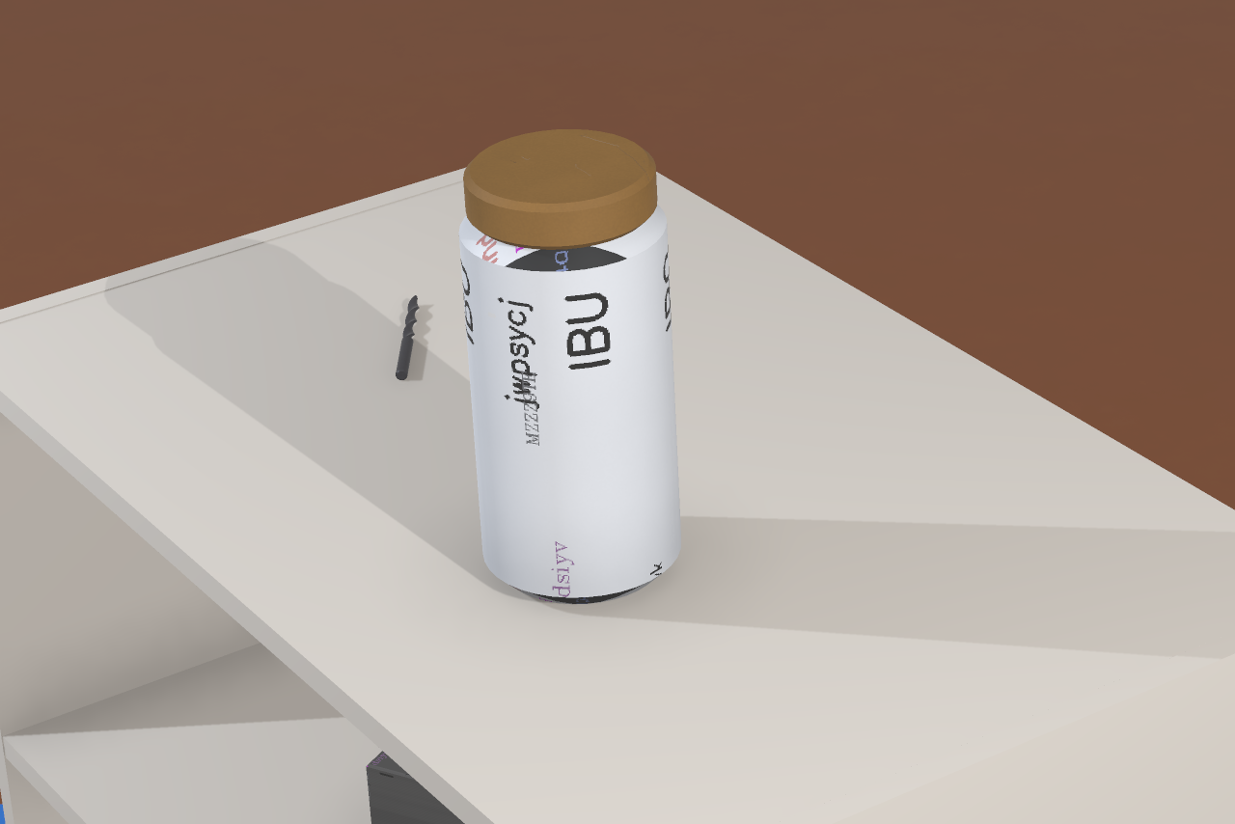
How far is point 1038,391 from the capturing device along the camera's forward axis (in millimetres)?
3612

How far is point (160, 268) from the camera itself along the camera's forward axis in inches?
54.42

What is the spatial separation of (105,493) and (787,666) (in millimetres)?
259

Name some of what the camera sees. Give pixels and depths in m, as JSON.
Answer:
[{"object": "jar", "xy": [570, 365], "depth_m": 1.109}]

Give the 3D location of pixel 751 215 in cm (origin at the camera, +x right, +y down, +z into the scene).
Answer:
(14.4, -21.1, 399.7)

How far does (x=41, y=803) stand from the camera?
144.1cm

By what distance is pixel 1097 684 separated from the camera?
1.10 m

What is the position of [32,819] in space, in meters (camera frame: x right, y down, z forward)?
(-0.227, 0.158, 1.441)

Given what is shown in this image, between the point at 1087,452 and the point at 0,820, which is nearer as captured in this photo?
the point at 1087,452

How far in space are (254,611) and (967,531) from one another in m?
0.23

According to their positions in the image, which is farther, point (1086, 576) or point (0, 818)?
point (0, 818)

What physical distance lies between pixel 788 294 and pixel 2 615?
321 mm

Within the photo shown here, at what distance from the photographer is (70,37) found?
14.903ft

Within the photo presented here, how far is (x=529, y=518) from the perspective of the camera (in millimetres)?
1138

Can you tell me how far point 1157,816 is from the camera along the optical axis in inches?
44.09

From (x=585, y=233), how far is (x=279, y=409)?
0.726ft

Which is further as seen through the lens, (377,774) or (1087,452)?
(377,774)

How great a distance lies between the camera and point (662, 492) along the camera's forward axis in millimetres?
1146
